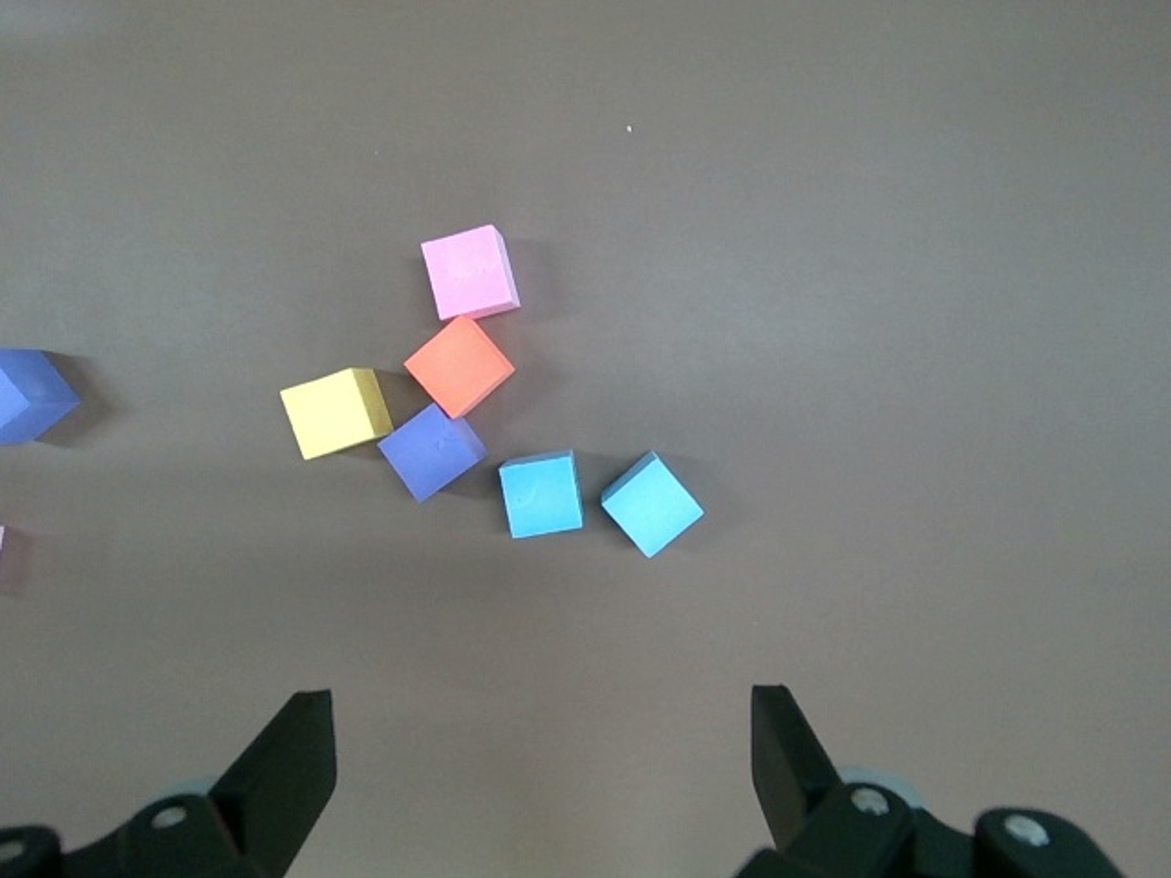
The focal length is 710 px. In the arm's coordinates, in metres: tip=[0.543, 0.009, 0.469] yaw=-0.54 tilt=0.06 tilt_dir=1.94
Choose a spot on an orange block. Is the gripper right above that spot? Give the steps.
Orange block: at (458, 366)
Where the gripper would land: (597, 465)
Error right in the picture ≈ -0.110 m
Error up in the picture ≈ 0.088 m
Picture right, in the arm's axes = (cos(yaw), sin(yaw)) = (cos(-0.54), sin(-0.54)) = (0.858, -0.514)
Picture up, in the arm's axes = (-sin(yaw), cos(yaw)) = (0.514, 0.858)
Move = error right * picture right + error up * picture up = -0.110 * (0.858, -0.514) + 0.088 * (0.514, 0.858) = (-0.049, 0.132) m
Goal = tip + move = (0.543, 0.009) + (-0.049, 0.132) = (0.494, 0.141) m
Length of the move = sqrt((-0.049)^2 + 0.132^2) = 0.141 m
Lined up (within 0.02 m)? 0.141 >= 0.02, so no
